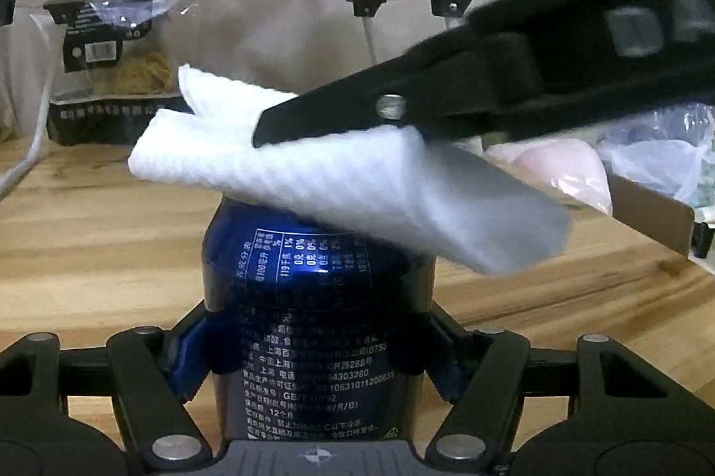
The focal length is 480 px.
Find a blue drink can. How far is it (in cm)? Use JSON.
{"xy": [312, 310], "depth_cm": 10.3}
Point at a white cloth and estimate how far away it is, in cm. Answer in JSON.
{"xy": [477, 232], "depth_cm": 9.1}
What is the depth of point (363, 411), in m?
0.11
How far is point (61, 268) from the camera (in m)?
0.29
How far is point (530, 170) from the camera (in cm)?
55.2
